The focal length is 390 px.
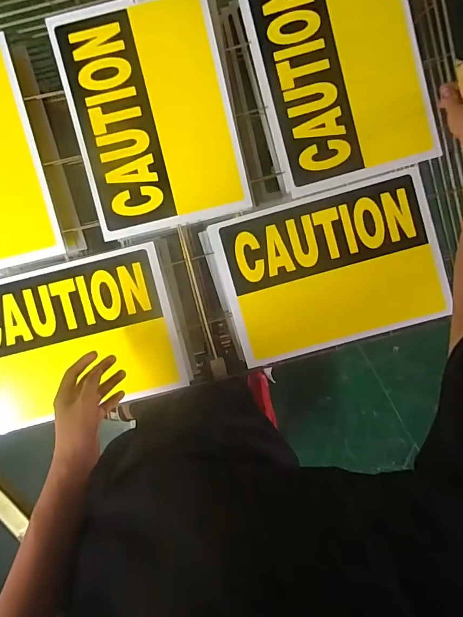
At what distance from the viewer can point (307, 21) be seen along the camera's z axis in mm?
579

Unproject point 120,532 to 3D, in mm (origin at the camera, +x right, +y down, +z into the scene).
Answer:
(-122, 244, 452)

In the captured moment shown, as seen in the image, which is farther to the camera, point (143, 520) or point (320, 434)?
point (320, 434)

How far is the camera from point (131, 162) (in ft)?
2.008

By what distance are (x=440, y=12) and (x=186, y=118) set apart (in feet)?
1.440

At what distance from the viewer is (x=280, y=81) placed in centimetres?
59.9

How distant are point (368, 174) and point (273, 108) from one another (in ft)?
0.609

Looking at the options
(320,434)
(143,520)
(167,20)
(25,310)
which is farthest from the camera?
(320,434)

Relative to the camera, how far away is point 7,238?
62.0cm

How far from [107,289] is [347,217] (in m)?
0.412

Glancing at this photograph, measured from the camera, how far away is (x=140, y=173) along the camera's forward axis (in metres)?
0.615

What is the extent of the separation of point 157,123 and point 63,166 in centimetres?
18.4

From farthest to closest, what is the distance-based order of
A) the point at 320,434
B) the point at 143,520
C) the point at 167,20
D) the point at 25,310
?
the point at 320,434 → the point at 25,310 → the point at 167,20 → the point at 143,520

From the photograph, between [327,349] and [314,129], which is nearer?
[314,129]

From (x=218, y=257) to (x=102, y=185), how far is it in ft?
0.729

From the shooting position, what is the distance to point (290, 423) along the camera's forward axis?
59.74 inches

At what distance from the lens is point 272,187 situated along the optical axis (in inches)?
28.17

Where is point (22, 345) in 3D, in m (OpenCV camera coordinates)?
(-0.349, 0.061, 0.650)

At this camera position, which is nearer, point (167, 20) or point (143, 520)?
point (143, 520)

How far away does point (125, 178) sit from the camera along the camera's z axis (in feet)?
2.009

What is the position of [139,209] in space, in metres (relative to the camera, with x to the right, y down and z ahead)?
(-0.152, -0.163, 0.629)

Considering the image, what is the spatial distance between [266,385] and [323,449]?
355mm

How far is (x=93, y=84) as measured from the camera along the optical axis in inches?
22.96
